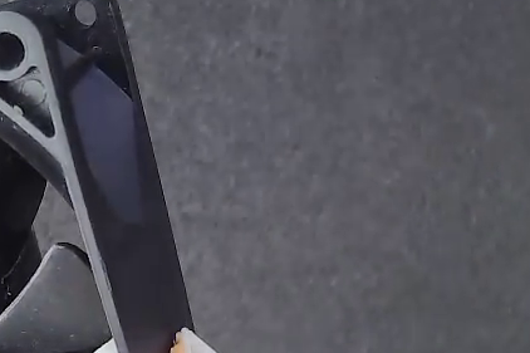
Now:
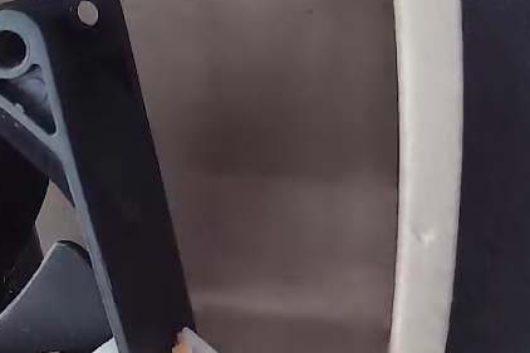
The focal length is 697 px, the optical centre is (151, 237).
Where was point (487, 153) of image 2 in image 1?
out of view
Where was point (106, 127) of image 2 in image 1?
moved
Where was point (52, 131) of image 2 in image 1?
moved
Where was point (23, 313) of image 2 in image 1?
moved
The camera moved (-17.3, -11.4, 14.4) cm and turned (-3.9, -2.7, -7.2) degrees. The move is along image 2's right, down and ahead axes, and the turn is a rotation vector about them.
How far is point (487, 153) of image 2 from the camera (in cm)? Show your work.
In image 1: out of view, so can't triangulate
Depth by eye ≈ 13.8 cm
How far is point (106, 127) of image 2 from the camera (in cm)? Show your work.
In image 1: it moved, so can't triangulate
Depth by eye ≈ 11.5 cm
